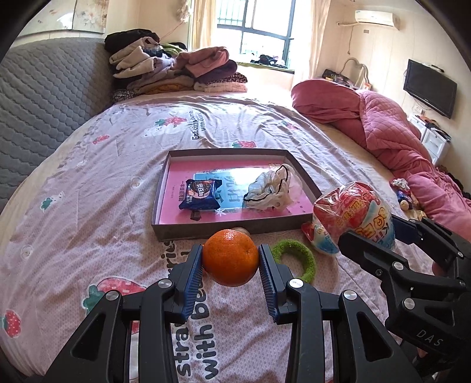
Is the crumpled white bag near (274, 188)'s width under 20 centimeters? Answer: Yes.
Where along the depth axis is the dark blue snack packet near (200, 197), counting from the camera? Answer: 30 centimeters.
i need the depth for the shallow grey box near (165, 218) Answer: 29 centimeters.
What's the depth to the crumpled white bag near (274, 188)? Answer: 31 centimeters.
